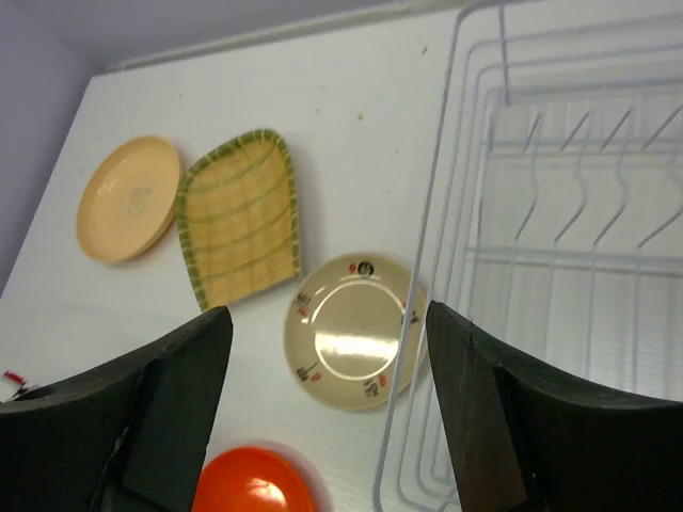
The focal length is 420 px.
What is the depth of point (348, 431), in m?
0.392
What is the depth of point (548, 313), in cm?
35.8
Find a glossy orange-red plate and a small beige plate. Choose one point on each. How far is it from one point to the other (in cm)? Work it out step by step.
Glossy orange-red plate: pixel (250, 479), depth ≈ 40.9 cm
Small beige plate: pixel (345, 317), depth ≈ 42.7 cm
Gap across the image ≈ 18.2 cm
Depth gap = 42.7 − 40.9 = 1.8 cm
Total distance = √(gap across the image² + depth gap²) = √(18.2² + 1.8²) = 18.3 cm
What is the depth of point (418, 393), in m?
0.378
